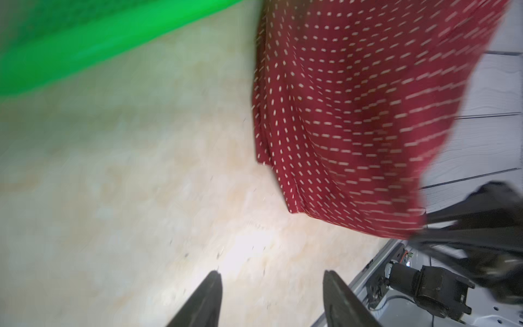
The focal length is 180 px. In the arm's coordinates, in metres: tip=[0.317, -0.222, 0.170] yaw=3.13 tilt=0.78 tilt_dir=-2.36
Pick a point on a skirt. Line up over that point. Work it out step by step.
Skirt: pixel (353, 113)
Where the gripper would land: (193, 219)
Offset right in the picture ~ 0.112 m
Offset up in the picture ~ 0.103 m
Picture right, in the arm's axes = (cos(yaw), sin(yaw)) = (cos(3.13), sin(3.13)) = (-1.000, 0.012)
Picture up, in the arm's axes = (-sin(yaw), cos(yaw)) = (-0.012, -1.000)
Move = offset right * picture right + offset up * picture up = 0.112 * (-1.000, 0.012) + 0.103 * (-0.012, -1.000) = (-0.113, -0.102) m
New position = tip + move = (0.317, -0.222) + (-0.113, -0.102) = (0.204, -0.324) m
Length of the move = sqrt((-0.113)**2 + (-0.102)**2) = 0.152 m
Already lined up (within 0.02 m)? 0.152 >= 0.02, so no
